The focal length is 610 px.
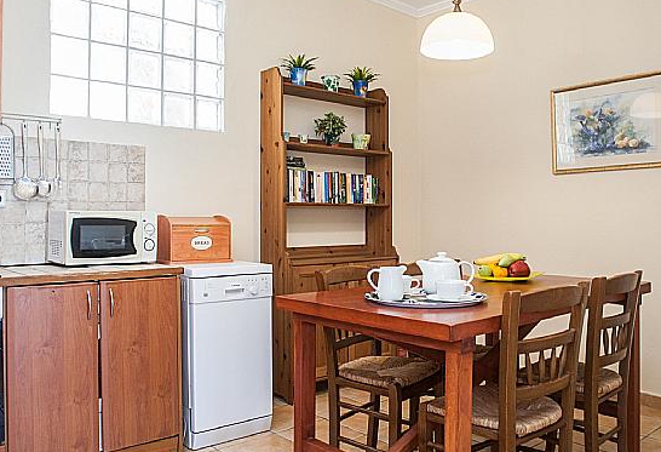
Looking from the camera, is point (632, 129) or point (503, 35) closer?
point (632, 129)

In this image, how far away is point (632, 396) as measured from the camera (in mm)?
2848

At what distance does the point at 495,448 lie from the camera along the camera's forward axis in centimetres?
247

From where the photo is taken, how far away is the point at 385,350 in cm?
453

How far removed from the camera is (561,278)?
313 centimetres

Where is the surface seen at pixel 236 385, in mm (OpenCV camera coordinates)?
(-489, 835, 3225)

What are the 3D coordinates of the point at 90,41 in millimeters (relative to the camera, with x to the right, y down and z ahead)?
(-1327, -1018, 3399)

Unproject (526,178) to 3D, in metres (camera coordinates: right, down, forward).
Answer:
(1.40, -0.34, 4.35)

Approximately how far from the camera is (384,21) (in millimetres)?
4873

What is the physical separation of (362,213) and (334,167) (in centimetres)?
44

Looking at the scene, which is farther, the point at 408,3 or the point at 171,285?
the point at 408,3

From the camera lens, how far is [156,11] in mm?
3656

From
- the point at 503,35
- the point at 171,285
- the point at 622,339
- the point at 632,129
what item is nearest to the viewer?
the point at 622,339

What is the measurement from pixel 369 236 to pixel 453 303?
2.57m

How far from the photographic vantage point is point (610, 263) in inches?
153

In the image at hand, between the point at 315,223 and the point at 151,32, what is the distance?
1.67m

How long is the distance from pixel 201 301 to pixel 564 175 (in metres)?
2.57

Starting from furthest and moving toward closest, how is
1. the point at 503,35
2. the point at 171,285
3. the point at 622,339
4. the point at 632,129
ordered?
the point at 503,35, the point at 632,129, the point at 171,285, the point at 622,339

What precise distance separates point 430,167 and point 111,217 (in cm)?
277

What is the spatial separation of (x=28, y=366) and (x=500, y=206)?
3.25m

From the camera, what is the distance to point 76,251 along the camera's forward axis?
9.73ft

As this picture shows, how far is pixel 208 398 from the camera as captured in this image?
312 centimetres

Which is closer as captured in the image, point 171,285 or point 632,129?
point 171,285
